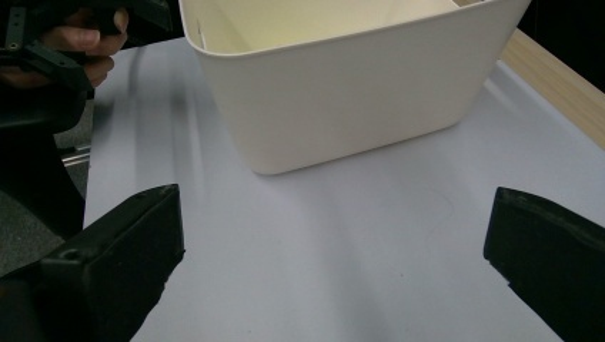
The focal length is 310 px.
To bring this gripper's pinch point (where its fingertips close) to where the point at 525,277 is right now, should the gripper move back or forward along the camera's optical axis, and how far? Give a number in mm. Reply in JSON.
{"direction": "back", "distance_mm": 38}

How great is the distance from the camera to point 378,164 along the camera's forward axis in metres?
0.312

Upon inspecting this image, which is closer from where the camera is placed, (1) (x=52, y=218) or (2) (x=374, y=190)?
(2) (x=374, y=190)

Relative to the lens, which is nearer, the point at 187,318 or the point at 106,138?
the point at 187,318

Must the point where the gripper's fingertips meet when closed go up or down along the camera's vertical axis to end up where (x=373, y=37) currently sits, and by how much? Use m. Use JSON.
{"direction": "up", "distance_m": 0.091}

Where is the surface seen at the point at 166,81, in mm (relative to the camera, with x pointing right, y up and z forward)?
(-176, 116, 401)

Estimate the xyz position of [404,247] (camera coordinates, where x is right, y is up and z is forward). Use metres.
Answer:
(0.087, -0.065, 0.263)

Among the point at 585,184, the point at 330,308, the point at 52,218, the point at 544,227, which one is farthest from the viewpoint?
the point at 52,218

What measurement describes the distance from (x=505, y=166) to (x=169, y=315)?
1.093 feet

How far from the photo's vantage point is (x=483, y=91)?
1.186 feet

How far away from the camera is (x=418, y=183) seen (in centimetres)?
29.7

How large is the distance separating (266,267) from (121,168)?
0.192 metres

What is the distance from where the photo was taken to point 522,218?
7.3 cm

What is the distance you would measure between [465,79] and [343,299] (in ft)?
0.691

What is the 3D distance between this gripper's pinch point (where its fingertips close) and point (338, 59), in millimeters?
122

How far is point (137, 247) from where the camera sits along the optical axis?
0.066 metres

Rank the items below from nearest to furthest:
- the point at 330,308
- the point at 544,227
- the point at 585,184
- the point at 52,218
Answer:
the point at 544,227 → the point at 330,308 → the point at 585,184 → the point at 52,218

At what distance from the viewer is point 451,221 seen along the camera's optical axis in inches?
10.76

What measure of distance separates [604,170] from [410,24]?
0.258 metres

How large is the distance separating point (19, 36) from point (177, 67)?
0.203 meters

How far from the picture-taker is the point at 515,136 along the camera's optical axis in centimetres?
32.3

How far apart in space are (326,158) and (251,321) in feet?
0.512

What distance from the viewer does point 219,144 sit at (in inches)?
13.37

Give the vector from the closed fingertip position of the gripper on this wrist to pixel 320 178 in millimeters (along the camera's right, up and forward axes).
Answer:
(9, -1, 195)

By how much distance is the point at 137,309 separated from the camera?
67 mm

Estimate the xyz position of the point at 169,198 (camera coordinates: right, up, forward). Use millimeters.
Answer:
(-34, -7, 79)

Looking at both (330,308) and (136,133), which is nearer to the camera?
(330,308)
